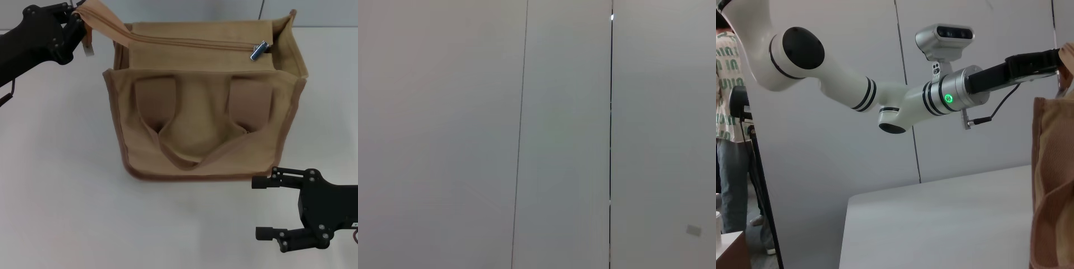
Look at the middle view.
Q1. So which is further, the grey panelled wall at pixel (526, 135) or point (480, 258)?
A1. the grey panelled wall at pixel (526, 135)

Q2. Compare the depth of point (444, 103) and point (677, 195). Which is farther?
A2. point (677, 195)

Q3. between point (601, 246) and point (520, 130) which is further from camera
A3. point (601, 246)

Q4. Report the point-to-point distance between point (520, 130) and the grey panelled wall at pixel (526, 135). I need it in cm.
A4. around 1.8 cm

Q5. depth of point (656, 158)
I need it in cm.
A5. around 86.6 cm

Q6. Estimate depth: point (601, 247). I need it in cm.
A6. around 86.5 cm

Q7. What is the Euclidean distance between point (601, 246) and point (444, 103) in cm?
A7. around 58.5 cm

